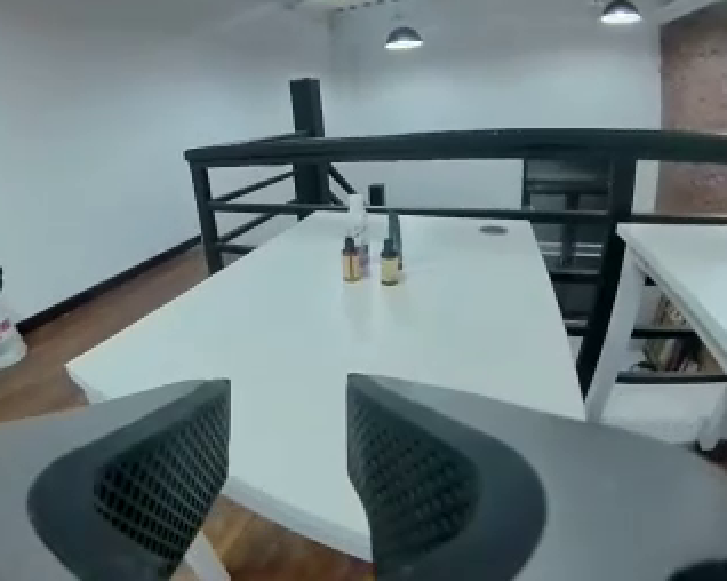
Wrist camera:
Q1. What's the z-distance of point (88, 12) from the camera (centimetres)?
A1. 135.4cm

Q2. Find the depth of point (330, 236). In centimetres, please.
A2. 84.2cm

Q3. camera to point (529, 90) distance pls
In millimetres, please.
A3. 4818mm

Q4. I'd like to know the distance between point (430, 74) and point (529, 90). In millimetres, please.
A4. 1646mm

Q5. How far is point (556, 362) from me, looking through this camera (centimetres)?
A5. 41.4cm

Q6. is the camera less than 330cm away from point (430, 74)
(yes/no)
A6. No

